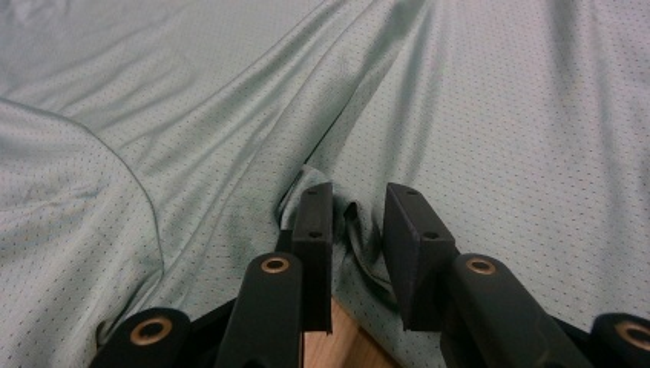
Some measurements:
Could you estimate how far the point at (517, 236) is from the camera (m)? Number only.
0.09
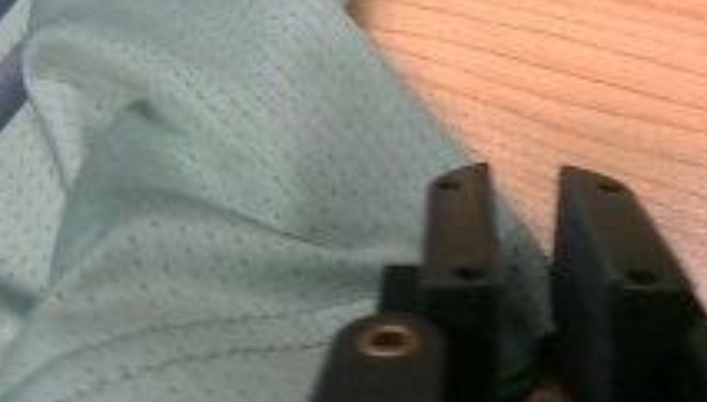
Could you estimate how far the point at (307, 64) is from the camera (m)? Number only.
0.11
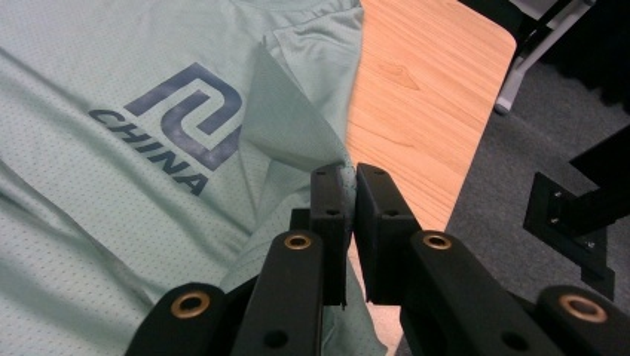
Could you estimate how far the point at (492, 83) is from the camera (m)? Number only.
0.30
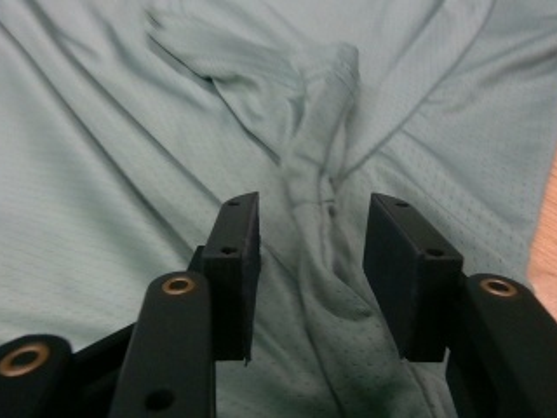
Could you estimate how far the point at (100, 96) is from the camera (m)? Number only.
0.15
